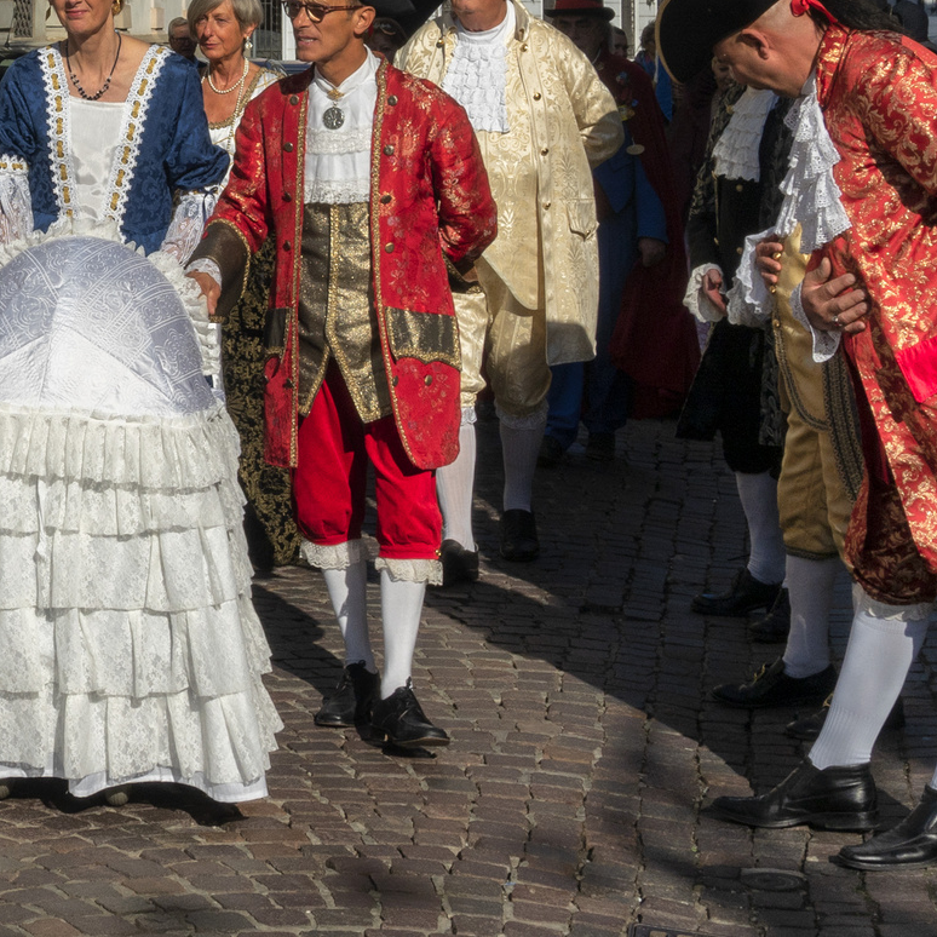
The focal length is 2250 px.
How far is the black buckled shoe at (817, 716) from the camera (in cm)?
556.6
